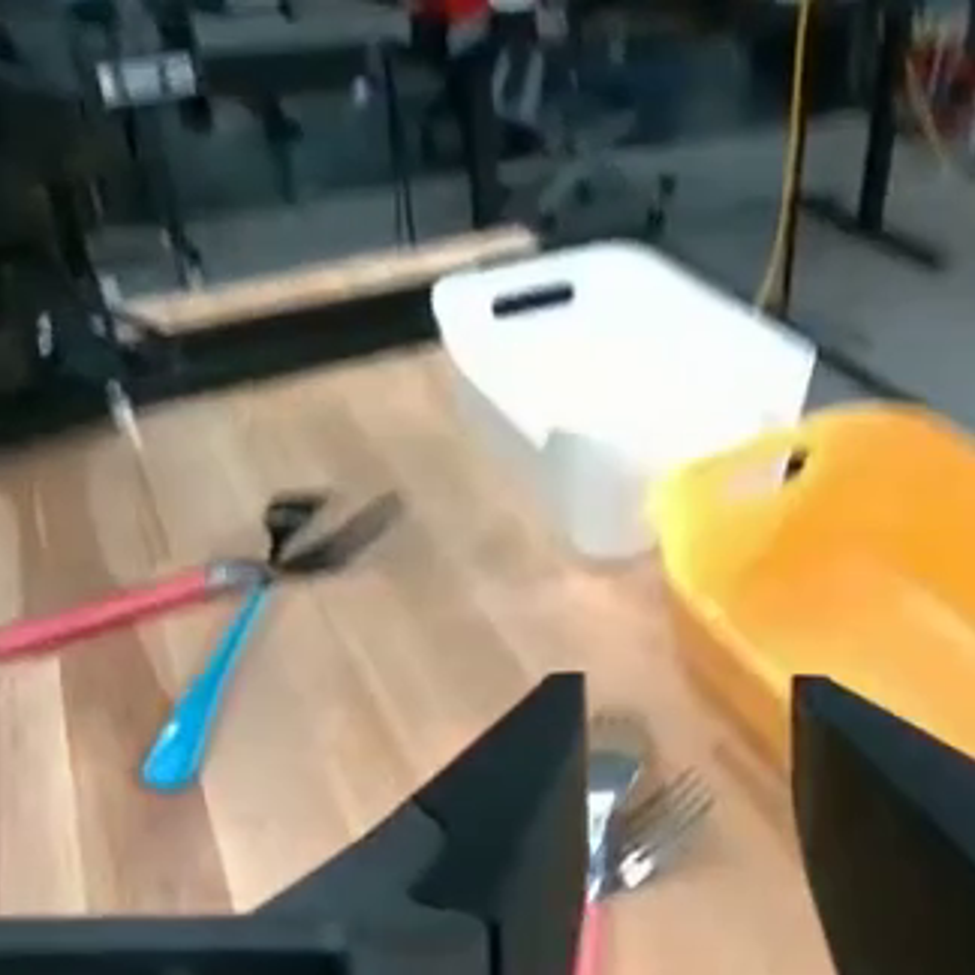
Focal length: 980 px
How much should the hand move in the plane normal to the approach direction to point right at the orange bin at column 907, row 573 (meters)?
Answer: right: 0.122, down: 0.111
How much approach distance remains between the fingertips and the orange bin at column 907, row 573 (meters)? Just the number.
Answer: 0.308
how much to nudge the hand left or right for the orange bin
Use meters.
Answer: right: 0.122
